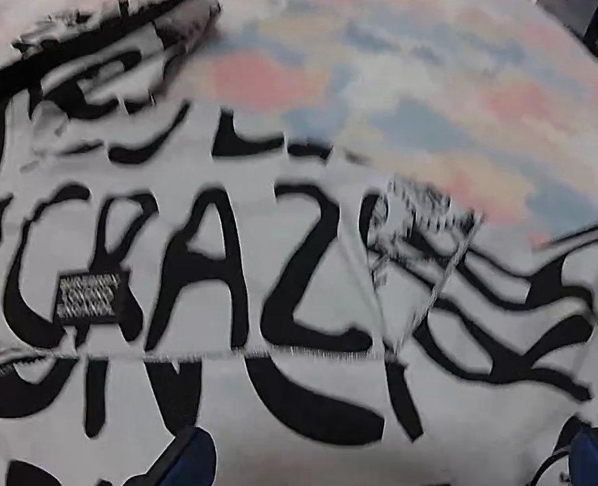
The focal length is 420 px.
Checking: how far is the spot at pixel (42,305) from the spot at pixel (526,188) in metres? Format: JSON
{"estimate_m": 0.295}
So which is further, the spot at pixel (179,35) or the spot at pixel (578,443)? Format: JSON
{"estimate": "spot at pixel (179,35)"}
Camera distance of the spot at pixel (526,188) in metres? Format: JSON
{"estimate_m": 0.250}
